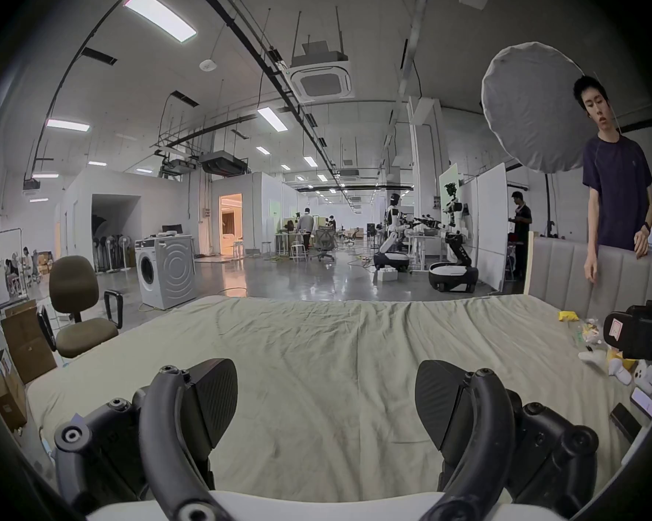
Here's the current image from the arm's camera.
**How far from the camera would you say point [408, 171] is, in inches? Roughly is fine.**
267 in

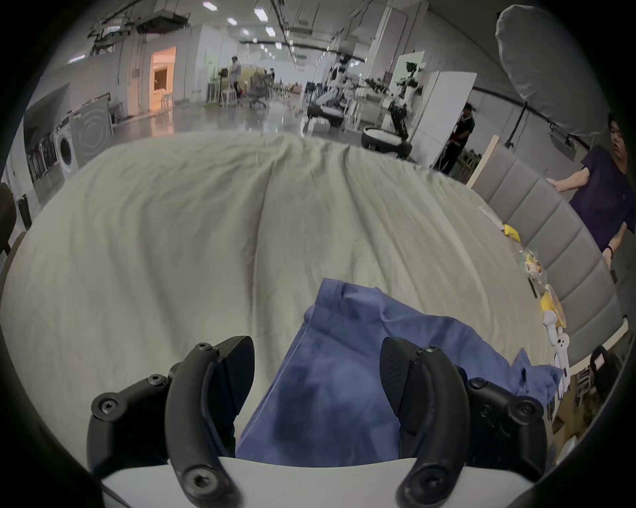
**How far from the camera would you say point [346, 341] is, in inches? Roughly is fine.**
6 in

